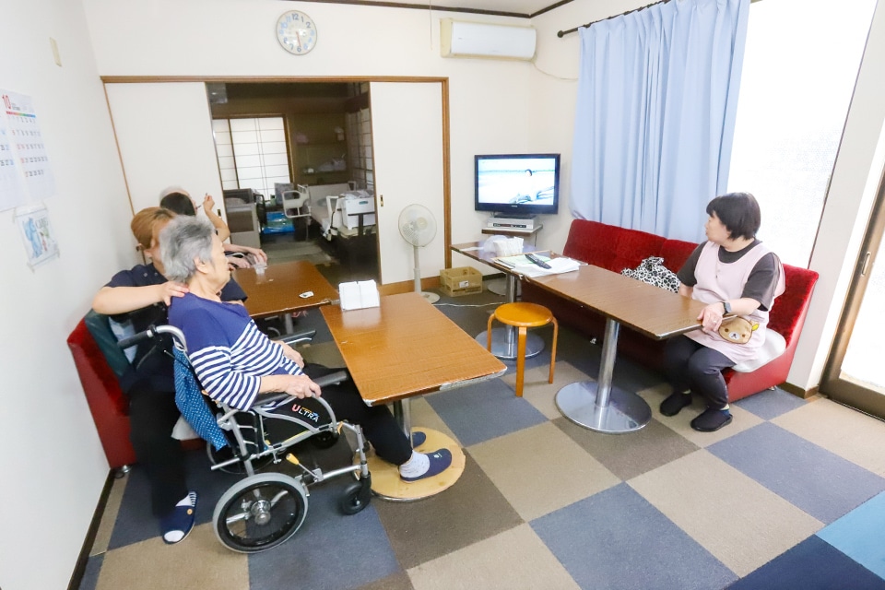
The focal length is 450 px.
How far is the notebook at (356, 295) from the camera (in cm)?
213.9
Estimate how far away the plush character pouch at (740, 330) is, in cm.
226.7
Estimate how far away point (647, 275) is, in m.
2.915
